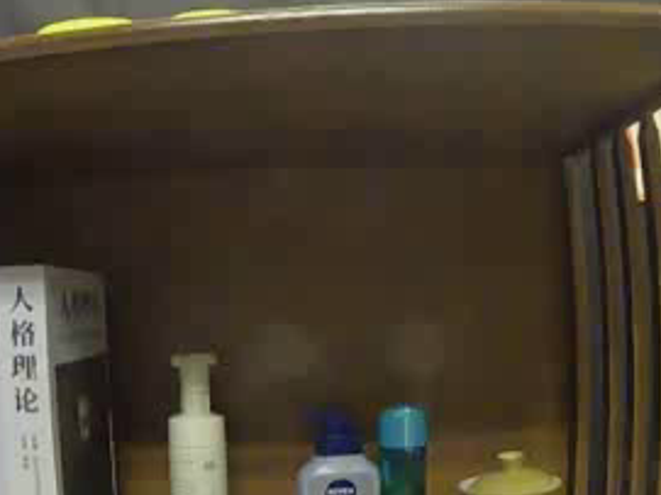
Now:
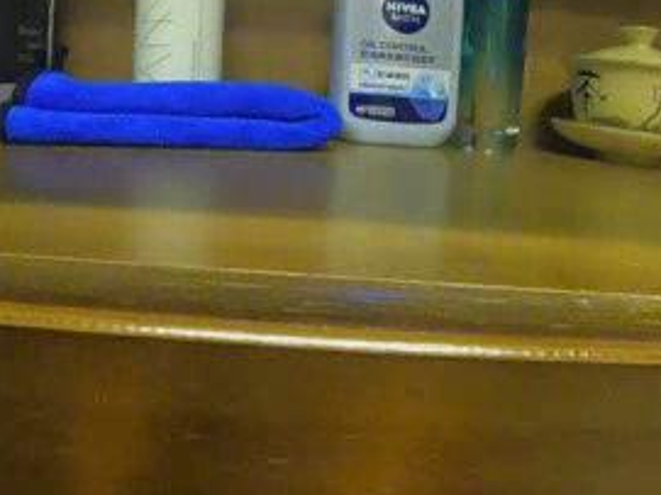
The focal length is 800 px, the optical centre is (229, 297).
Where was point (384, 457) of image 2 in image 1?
out of view
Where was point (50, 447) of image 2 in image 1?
out of view
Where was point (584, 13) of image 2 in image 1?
[475, 431]
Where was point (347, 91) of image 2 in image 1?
out of view
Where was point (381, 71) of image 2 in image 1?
out of view
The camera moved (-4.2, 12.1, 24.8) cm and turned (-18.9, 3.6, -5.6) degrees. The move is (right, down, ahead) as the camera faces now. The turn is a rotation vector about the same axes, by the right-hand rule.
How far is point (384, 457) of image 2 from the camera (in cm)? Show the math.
In image 1: out of view, so can't triangulate
Depth ≈ 13.2 cm
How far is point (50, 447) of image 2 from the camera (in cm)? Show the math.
In image 1: out of view, so can't triangulate
Depth ≈ 13.6 cm
